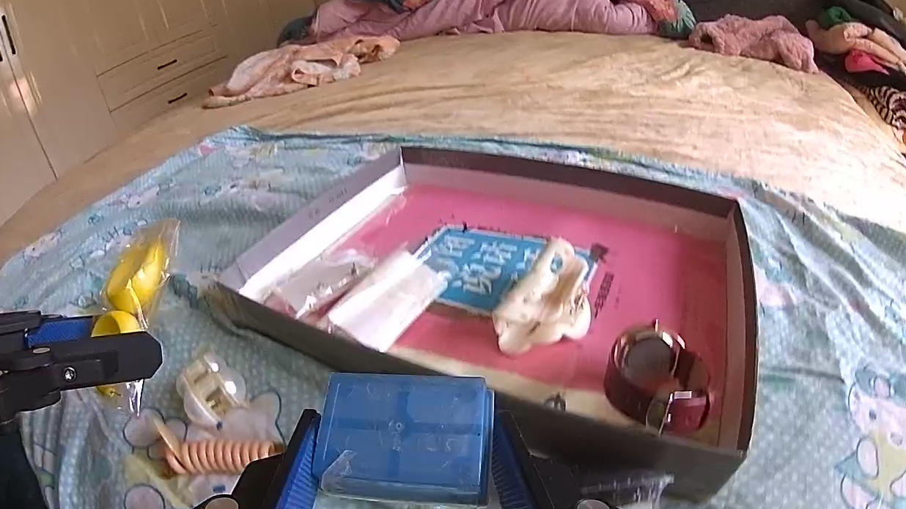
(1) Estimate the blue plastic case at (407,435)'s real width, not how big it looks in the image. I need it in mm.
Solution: 43 mm.
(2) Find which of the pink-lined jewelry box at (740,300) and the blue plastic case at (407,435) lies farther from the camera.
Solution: The pink-lined jewelry box.
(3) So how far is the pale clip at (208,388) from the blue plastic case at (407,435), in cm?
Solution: 15.8 cm.
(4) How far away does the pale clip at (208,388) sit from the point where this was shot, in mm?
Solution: 222 mm.
